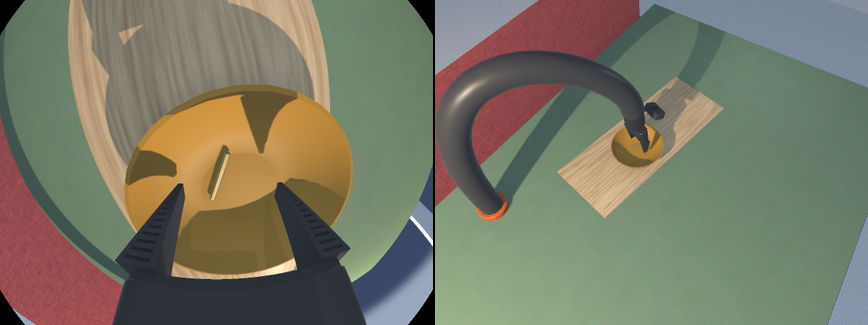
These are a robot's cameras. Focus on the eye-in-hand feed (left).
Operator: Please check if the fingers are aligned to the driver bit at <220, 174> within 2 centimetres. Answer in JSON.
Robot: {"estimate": true}
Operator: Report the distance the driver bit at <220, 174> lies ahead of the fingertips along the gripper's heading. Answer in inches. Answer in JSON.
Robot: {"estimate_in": 0.6}
